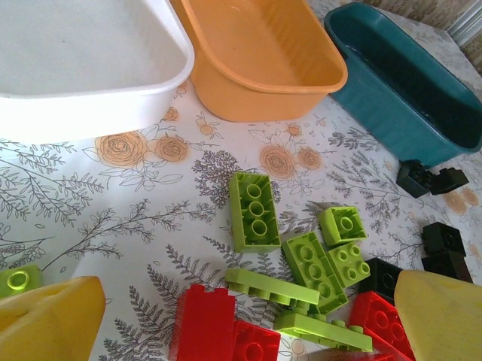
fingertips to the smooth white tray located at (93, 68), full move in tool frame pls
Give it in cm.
In the gripper's own frame, the offset from the fingertips to the smooth white tray located at (93, 68) is 14.0 centimetres left, 4.9 centimetres up and 21.4 centimetres forward.
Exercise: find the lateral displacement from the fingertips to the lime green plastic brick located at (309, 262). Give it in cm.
About 5.3 centimetres right, I think.
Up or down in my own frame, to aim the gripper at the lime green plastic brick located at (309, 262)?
In the gripper's own frame, pointing straight at the lime green plastic brick located at (309, 262) requires the gripper to move down.
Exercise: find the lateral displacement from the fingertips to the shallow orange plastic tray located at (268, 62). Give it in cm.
About 2.8 centimetres right, I think.
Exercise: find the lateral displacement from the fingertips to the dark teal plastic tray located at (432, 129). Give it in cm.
About 20.7 centimetres right, I think.
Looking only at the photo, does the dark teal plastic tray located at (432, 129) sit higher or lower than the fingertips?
In the photo, the dark teal plastic tray located at (432, 129) appears higher than the fingertips.
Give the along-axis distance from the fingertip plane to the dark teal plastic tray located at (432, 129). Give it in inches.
Close to 9.7 inches.
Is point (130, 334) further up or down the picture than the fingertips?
In the picture, point (130, 334) appears further down.
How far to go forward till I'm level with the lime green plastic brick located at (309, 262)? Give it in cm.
The lime green plastic brick located at (309, 262) is 12.3 centimetres ahead.
